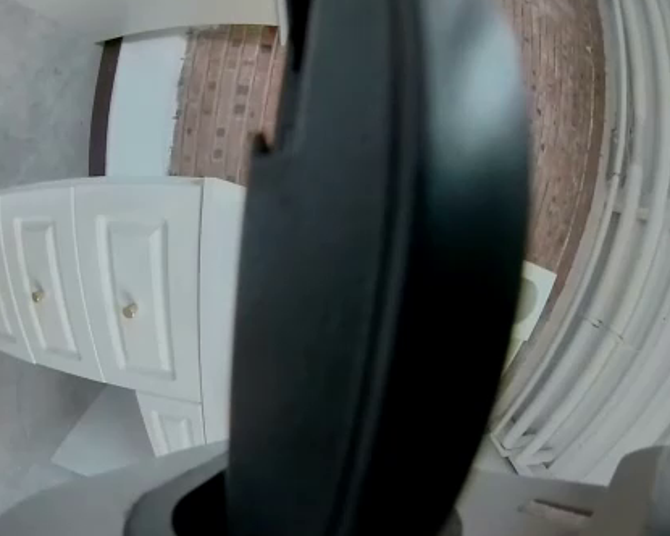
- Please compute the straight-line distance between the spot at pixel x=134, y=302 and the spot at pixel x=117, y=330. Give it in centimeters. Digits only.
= 7.4
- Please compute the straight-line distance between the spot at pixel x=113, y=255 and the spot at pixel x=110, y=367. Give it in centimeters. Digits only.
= 22.6
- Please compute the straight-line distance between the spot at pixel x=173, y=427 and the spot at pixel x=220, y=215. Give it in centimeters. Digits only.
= 43.9
